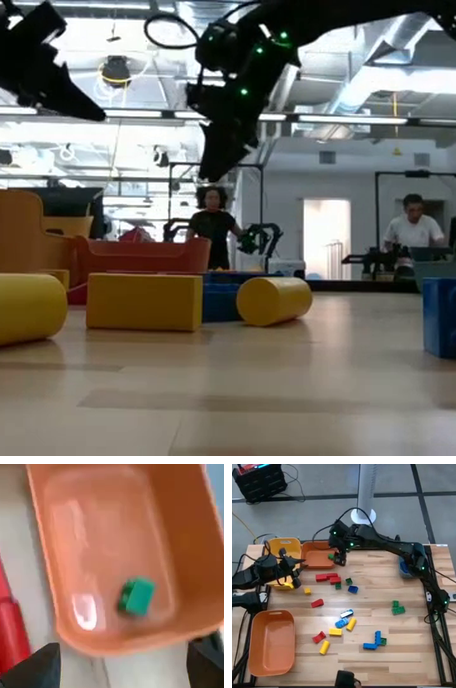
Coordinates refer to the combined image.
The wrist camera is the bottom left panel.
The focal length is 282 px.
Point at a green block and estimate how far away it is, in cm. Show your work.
Location: (136, 595)
Edge pixels: (132, 615), (141, 577)
Span in pixels = √((141 − 132)² + (615 − 577)²) = 39 px
Real span ≈ 3.6 cm
Depth = focal length × real span / span in pixels = 282 × 3.6 / 39 = 26.0 cm
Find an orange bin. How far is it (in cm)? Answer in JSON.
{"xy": [208, 563], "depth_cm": 24.2}
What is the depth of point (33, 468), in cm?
24.4
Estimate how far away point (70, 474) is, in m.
0.292
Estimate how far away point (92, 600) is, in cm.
27.9
